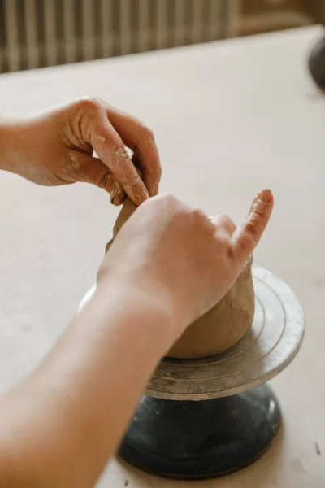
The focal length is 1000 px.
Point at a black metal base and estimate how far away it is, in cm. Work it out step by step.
Location: (201, 433)
Endpoints: (119, 451), (279, 420)
Apparent size = √((279 − 119)² + (451 − 420)²) = 163 px
Actual size ≈ 13.8 cm
Distance = focal length × actual size / apparent size = 1000 × 13.8 / 163 = 84.7 cm
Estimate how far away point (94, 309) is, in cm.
68.0
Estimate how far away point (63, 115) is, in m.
0.895
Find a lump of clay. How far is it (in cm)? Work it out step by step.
Location: (217, 317)
Endpoints: (123, 206), (236, 342)
Apparent size = √((236 − 123)² + (342 − 206)²) = 177 px
Actual size ≈ 14.4 cm
Distance = focal length × actual size / apparent size = 1000 × 14.4 / 177 = 81.4 cm
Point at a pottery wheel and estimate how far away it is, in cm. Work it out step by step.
Location: (244, 355)
Endpoints: (157, 398), (300, 305)
Apparent size = √((300 − 157)² + (398 − 305)²) = 171 px
Actual size ≈ 13.7 cm
Distance = focal length × actual size / apparent size = 1000 × 13.7 / 171 = 80.1 cm
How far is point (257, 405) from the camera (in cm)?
87.8
